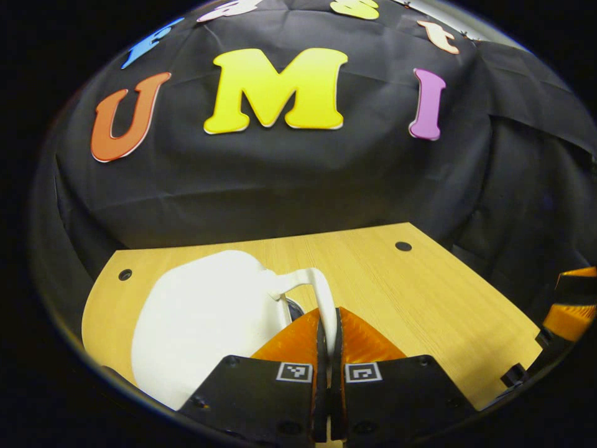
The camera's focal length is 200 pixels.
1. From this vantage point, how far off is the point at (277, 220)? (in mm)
542 millimetres
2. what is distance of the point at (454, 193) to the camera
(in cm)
58.6 centimetres
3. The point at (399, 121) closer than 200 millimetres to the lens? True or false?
false
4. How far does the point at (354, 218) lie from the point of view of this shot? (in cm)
57.8 centimetres
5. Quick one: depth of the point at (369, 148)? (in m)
0.470 metres
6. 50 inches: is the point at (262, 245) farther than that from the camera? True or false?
false
